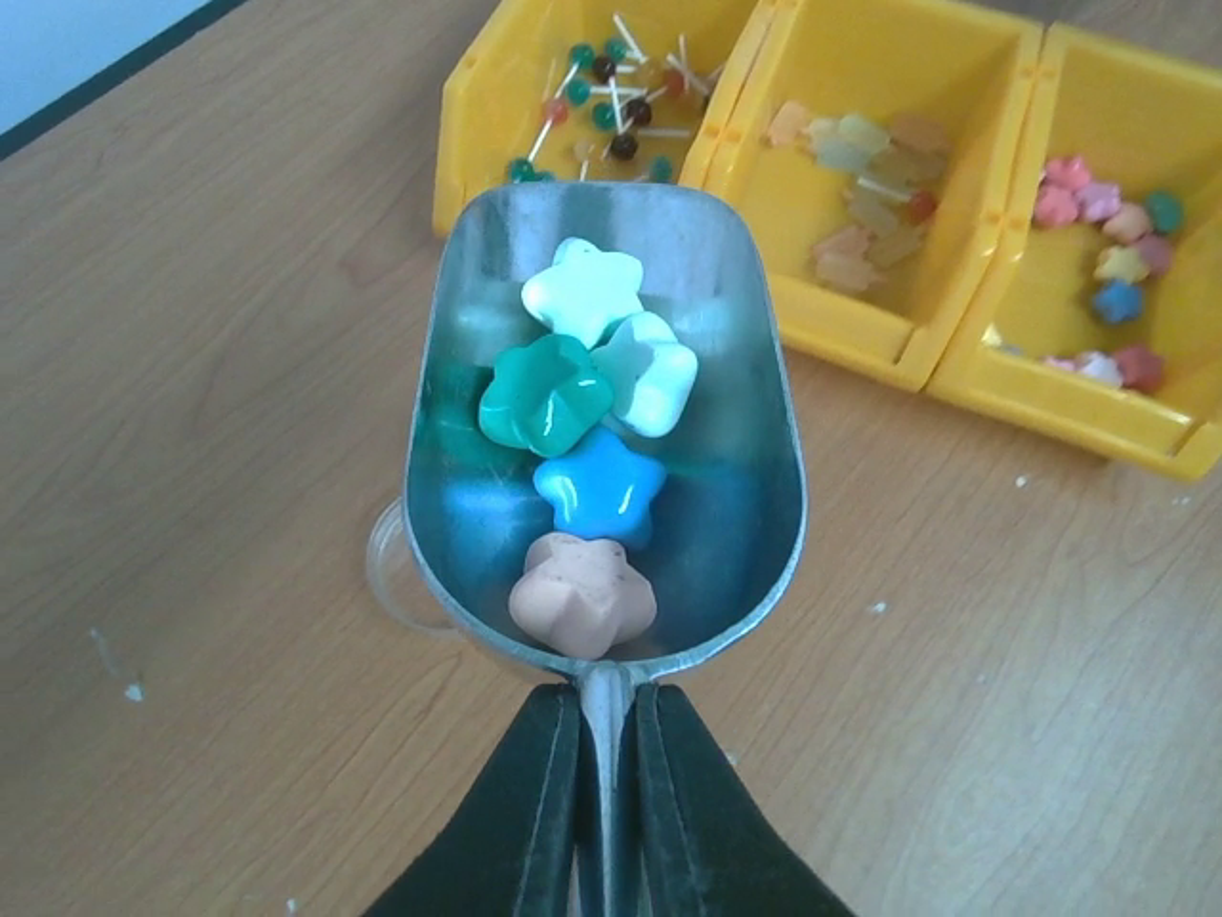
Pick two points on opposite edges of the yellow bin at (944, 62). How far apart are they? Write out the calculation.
Physical span ≈ 12.0 cm
Edges: (727, 125), (1003, 217)
Span in pixels = √((1003 − 727)² + (217 − 125)²) = 291 px
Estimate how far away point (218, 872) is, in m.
0.281
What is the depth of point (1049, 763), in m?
0.299
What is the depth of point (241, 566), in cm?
32.5
